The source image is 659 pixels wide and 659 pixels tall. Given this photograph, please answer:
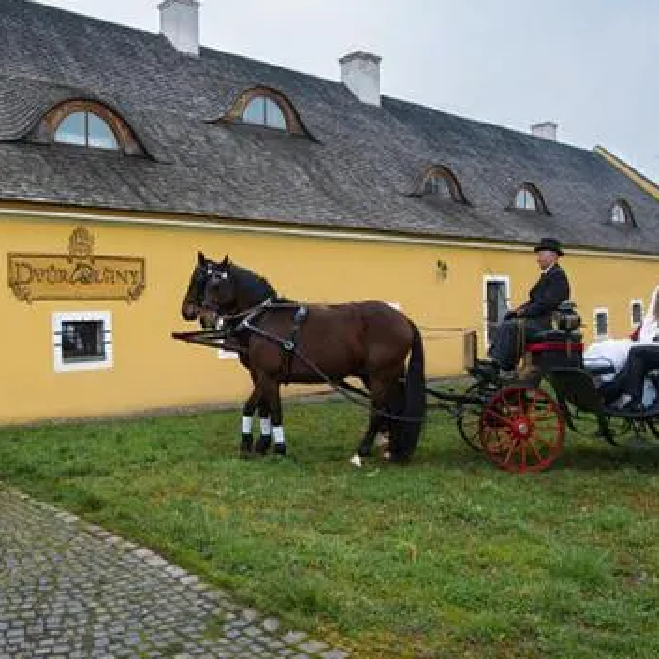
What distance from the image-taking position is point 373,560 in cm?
513

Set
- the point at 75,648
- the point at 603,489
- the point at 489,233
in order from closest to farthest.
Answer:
the point at 75,648 < the point at 603,489 < the point at 489,233

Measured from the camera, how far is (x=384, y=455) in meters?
8.91

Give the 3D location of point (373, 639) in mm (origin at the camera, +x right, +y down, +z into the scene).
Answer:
(225, 1667, 3975)

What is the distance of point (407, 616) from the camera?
167 inches

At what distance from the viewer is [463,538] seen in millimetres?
5704

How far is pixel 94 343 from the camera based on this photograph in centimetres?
1242

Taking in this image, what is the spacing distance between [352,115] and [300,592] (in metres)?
20.2

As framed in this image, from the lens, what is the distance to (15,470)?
8.00m

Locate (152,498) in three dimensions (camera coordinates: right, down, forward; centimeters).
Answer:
(-170, 162, 678)

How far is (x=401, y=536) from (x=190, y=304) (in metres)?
4.36

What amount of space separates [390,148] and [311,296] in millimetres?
8057

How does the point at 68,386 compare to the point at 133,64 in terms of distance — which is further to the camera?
the point at 133,64

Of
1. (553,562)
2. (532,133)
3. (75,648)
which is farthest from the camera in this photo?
(532,133)

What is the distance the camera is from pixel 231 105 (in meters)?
17.8

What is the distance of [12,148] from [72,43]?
5.66 meters

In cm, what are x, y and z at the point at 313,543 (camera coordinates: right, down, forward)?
(-13, 159, 543)

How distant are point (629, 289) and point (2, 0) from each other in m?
21.9

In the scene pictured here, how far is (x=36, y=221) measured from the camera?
11.6 metres

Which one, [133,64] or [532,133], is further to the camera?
[532,133]

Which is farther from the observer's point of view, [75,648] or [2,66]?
[2,66]

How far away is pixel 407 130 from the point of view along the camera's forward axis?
79.6 feet

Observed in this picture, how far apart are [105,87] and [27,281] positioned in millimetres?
6228
